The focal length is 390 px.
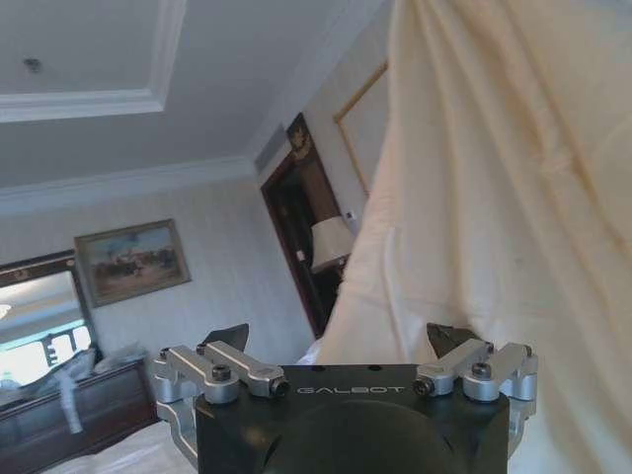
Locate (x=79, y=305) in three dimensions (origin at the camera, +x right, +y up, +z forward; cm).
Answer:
(-188.1, -50.7, 304.8)

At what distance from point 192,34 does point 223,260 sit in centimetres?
203.1

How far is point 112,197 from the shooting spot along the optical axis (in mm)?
3421

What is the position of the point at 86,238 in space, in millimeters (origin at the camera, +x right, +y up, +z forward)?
(-1934, 25, 3231)

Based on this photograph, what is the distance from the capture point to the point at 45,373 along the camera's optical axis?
8.400 ft

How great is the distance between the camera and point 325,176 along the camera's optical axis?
306.9cm

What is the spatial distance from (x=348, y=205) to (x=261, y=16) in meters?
1.36

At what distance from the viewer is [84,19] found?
6.630 ft

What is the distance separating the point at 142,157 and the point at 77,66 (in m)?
1.12

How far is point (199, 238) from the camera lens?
3675mm

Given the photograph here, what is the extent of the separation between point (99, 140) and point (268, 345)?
7.327 feet

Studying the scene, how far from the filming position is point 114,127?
9.189 feet

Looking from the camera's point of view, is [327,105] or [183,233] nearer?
[327,105]

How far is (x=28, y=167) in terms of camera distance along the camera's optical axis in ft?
9.39

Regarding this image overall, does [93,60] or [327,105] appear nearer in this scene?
[93,60]

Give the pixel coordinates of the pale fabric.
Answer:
(493, 197)

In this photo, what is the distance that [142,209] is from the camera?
3509mm
